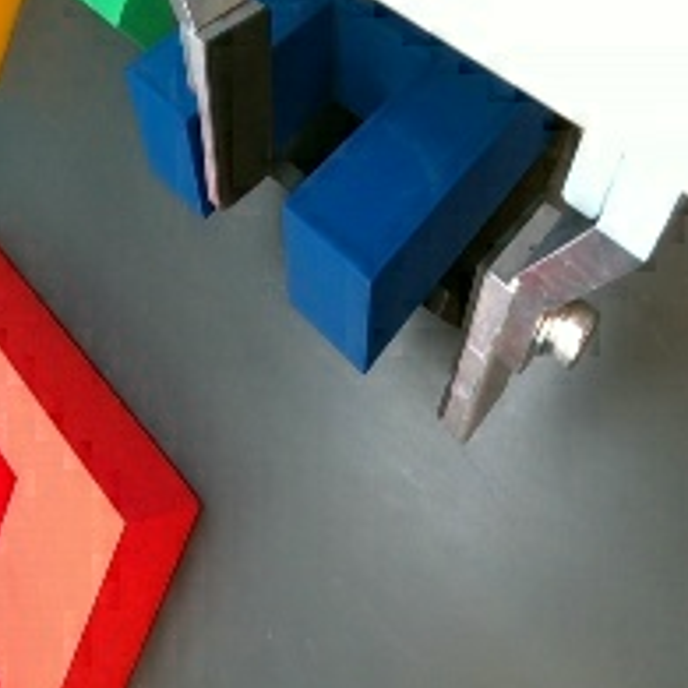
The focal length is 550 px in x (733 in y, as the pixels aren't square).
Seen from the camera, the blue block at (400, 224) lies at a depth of 14.5 cm.
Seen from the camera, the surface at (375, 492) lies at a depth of 23.1 cm.
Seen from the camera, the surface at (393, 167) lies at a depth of 15.3 cm.
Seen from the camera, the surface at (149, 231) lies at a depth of 28.9 cm.
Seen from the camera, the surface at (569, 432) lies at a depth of 20.3 cm.
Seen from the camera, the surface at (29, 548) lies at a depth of 23.8 cm.
